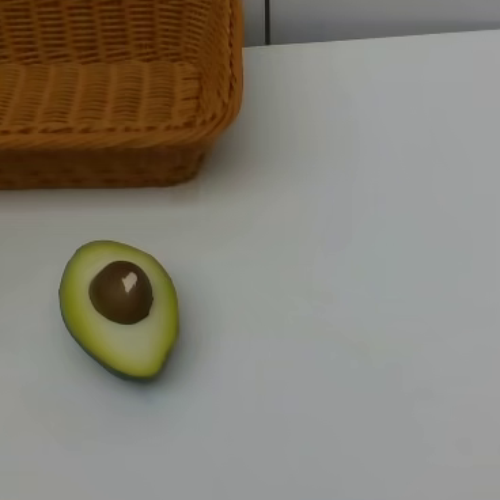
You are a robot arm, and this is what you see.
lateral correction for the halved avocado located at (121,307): left
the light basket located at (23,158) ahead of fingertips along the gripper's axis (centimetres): 42
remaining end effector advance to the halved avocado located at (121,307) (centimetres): 30
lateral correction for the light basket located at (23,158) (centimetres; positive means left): 12
